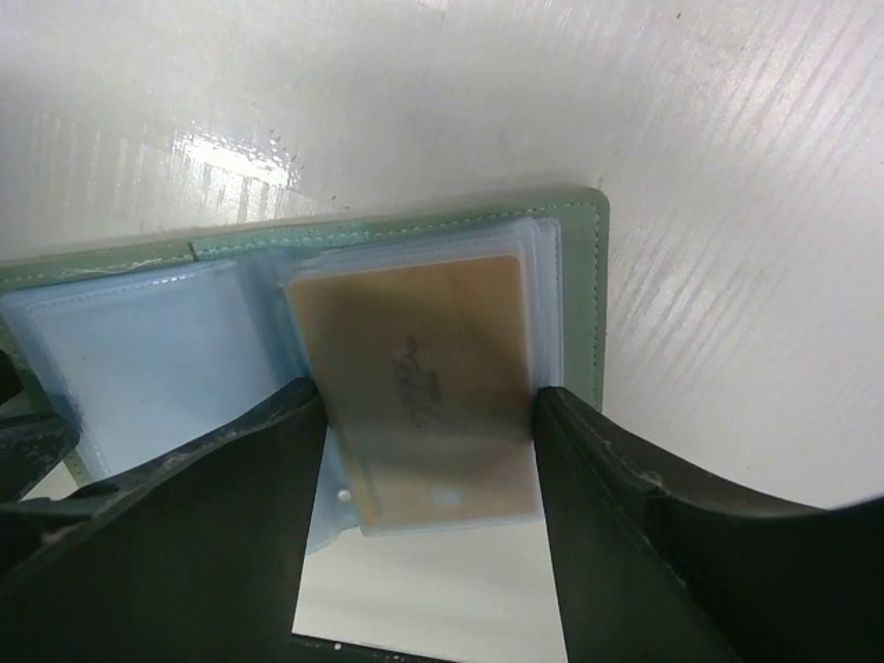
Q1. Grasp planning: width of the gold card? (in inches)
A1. Approximately 2.1 in

